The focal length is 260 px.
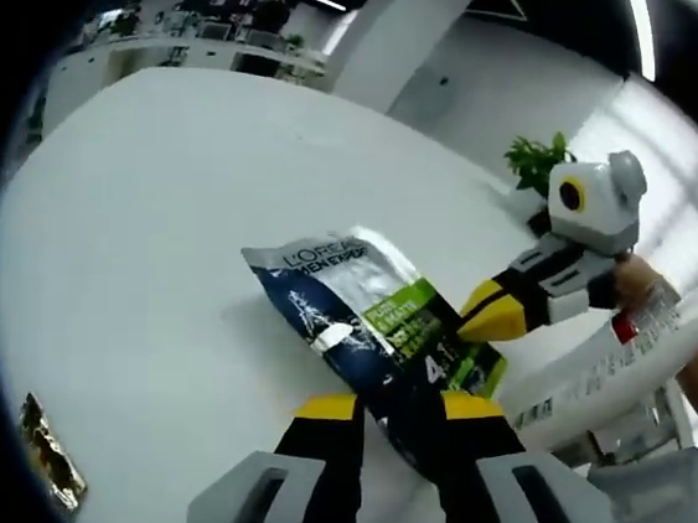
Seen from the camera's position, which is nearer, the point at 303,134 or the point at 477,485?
the point at 477,485

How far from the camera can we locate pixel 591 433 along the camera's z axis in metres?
0.070

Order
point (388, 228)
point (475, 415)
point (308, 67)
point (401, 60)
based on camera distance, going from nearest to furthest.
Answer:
point (475, 415)
point (388, 228)
point (308, 67)
point (401, 60)

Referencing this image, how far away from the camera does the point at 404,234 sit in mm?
299

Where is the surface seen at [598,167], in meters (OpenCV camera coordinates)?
(0.169, -0.073, 0.113)

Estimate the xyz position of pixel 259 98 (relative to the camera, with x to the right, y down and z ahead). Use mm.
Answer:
(-208, -354, 471)

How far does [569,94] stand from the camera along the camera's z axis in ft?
4.680

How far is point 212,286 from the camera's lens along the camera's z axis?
151 millimetres

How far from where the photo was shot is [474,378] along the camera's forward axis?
5.74 inches

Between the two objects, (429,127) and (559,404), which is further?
(429,127)

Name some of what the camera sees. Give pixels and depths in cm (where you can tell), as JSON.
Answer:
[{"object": "potted plant", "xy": [537, 162], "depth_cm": 71.3}, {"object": "white rack", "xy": [645, 441]}, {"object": "red cap", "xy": [624, 327]}, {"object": "small gold-brown packet", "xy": [50, 450]}, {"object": "white table", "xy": [155, 224]}]

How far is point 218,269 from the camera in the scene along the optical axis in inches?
6.39

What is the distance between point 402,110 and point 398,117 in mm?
96

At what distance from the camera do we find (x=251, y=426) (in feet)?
0.343

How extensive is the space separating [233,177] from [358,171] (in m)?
0.196

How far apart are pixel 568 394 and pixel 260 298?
18.8cm

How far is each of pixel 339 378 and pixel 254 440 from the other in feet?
0.207

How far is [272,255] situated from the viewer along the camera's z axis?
147mm
